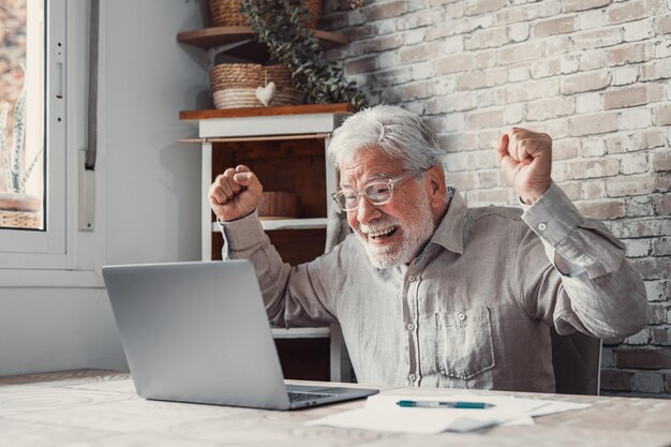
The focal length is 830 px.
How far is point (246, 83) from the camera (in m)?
3.064
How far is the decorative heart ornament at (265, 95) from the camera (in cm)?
301.4
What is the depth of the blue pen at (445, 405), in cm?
138.2
